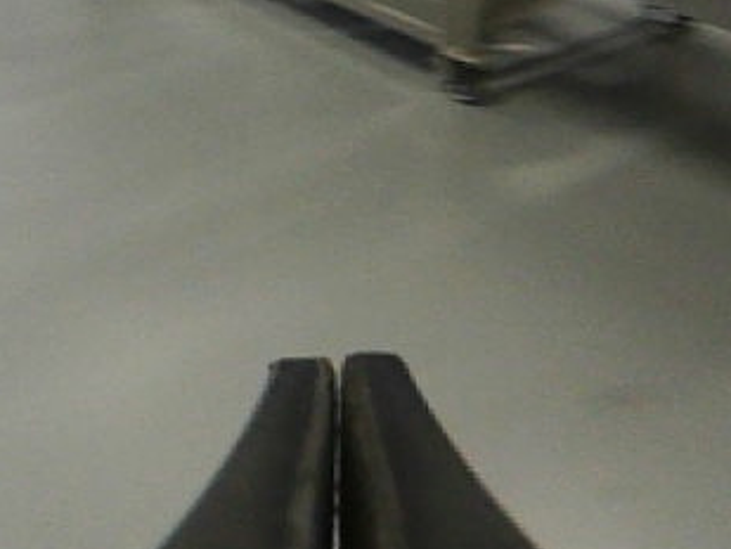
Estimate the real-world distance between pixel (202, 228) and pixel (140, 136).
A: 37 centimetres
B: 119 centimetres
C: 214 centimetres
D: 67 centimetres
A: 37 centimetres
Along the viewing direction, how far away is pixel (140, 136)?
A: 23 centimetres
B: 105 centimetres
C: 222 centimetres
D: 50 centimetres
C: 222 centimetres
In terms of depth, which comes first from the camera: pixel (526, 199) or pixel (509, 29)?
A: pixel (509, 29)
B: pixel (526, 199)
B: pixel (526, 199)
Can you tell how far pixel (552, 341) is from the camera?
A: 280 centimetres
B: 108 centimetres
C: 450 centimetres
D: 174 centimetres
D: 174 centimetres
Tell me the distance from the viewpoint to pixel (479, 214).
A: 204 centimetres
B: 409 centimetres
A: 204 centimetres
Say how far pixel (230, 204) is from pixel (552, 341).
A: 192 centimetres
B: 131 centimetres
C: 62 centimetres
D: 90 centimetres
C: 62 centimetres
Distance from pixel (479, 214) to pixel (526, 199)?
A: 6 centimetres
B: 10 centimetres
B: 10 centimetres
